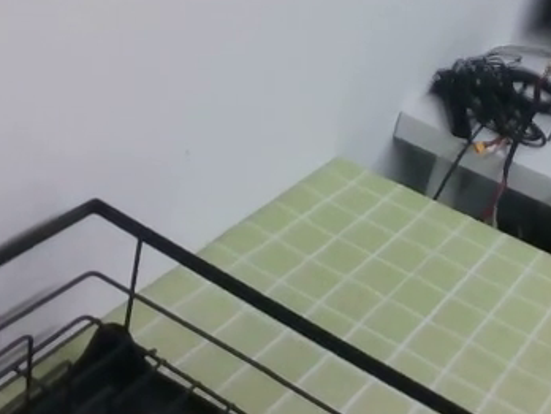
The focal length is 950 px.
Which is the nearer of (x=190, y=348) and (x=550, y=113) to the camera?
(x=190, y=348)

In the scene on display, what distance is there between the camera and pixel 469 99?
40.35 inches

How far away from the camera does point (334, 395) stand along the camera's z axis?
0.727m

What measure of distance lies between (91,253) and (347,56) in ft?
1.049

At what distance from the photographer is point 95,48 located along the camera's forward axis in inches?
22.66

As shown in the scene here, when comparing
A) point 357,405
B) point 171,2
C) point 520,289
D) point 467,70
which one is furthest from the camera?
point 467,70

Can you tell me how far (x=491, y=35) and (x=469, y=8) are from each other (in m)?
0.114

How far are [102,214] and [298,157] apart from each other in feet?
0.942

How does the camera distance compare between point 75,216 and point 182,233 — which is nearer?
point 75,216

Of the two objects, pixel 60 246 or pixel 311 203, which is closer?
pixel 60 246

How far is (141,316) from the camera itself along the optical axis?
0.769 m

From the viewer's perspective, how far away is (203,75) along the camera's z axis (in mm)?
686

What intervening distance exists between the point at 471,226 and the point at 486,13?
11.90 inches

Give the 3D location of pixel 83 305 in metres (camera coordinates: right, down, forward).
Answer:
(-0.135, 0.069, 0.692)

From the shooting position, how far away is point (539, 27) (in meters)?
1.269

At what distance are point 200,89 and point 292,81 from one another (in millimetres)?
128

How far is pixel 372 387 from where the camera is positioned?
0.740m

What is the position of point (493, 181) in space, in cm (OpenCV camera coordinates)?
(23.2, -2.7, 100.3)

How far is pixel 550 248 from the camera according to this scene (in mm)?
1036

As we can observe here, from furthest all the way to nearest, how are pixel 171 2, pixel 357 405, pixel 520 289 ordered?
pixel 520 289 → pixel 357 405 → pixel 171 2

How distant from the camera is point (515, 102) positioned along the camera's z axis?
1.027 metres

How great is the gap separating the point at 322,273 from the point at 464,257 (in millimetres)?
147

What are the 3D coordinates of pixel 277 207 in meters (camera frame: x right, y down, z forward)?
(0.002, 0.000, 0.926)
